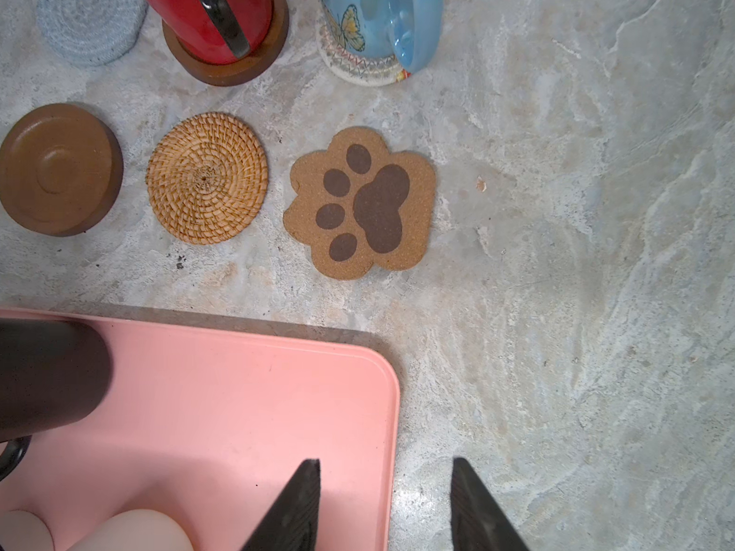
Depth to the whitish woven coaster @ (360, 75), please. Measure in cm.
around 27.5 cm
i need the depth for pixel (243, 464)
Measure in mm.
around 249 mm
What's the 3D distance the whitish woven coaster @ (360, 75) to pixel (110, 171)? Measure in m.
around 0.228 m
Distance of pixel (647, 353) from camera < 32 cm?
yep
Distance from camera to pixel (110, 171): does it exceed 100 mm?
yep
